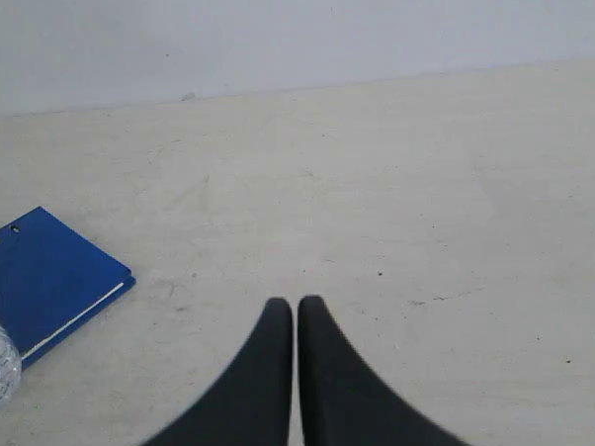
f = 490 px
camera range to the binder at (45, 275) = 401 millimeters
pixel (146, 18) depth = 610 millimeters
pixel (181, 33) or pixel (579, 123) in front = pixel (579, 123)
